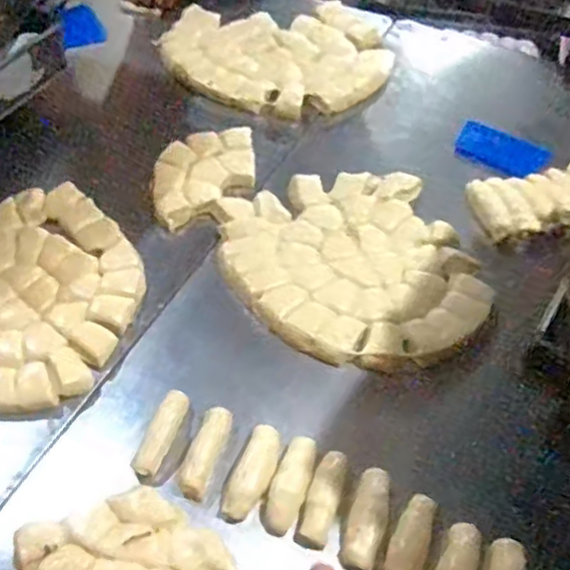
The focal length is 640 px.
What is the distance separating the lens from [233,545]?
595 mm

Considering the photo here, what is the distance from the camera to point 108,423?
68.7 centimetres

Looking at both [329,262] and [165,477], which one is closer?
[165,477]

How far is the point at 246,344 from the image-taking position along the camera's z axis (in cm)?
76.5

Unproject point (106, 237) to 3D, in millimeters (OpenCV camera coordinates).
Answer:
(-236, -60, 851)

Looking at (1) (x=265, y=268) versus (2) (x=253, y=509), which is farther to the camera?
(1) (x=265, y=268)

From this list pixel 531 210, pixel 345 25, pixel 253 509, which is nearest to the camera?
pixel 253 509

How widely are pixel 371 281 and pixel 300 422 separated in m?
0.207

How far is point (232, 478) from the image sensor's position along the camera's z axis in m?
0.631

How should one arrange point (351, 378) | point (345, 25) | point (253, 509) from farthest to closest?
point (345, 25) > point (351, 378) > point (253, 509)

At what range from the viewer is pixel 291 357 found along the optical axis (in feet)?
2.482

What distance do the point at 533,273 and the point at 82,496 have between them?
634 mm

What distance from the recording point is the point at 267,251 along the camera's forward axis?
857 mm

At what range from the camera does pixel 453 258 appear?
0.855 metres

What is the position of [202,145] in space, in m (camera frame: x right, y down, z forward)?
(-0.124, -0.193, 0.982)

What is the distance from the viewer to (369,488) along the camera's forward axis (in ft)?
2.102

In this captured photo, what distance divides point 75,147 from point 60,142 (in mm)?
32

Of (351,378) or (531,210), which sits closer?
(351,378)

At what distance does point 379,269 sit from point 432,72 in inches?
21.59

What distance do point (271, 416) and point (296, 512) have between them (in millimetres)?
131

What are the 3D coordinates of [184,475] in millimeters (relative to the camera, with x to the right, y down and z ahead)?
(-101, 195, 627)

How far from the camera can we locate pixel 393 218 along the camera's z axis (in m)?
0.902

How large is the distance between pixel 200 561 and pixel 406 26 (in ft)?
3.502
